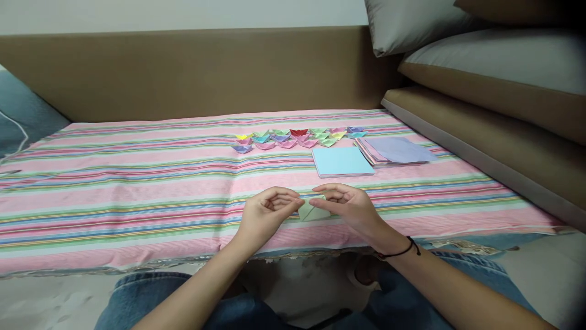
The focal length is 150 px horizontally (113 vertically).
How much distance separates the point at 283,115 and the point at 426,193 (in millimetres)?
614

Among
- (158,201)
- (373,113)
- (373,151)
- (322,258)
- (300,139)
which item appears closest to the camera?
(158,201)

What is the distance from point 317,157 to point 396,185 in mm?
224

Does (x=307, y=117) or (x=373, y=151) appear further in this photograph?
(x=307, y=117)

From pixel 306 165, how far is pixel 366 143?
204 millimetres

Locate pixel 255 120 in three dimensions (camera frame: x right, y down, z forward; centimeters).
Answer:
(-13.4, -25.5, 62.5)

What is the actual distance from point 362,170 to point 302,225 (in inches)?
12.69

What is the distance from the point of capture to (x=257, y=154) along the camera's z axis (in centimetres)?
46.4

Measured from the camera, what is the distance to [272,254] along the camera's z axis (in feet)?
1.477

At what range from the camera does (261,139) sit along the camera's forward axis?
0.511m

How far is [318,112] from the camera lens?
64.7 cm

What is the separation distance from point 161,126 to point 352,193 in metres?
0.809

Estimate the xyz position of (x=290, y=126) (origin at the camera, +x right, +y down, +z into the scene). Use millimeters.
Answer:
(13, -196, 555)

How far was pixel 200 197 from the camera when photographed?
1.131 feet

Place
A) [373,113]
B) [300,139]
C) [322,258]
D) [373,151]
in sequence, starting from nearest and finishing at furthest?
[373,151] → [300,139] → [322,258] → [373,113]

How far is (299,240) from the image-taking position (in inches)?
11.23

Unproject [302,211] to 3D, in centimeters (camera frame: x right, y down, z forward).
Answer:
(2.5, 9.7, 23.3)

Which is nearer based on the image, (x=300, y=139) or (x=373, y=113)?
(x=300, y=139)

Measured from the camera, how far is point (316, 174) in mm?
393

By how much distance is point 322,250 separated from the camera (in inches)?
17.44

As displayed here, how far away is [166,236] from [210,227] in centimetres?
8.0

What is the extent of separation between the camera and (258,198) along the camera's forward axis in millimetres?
210
